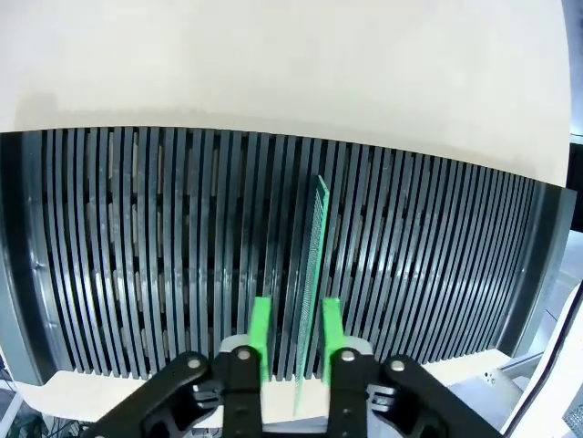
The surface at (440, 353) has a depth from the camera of 26.6 centimeters.
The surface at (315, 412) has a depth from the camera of 28.3 centimeters.
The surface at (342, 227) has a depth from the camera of 21.0 centimeters.
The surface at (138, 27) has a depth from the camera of 16.7 centimeters.
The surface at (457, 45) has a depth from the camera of 21.3 centimeters.
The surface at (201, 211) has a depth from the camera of 19.0 centimeters.
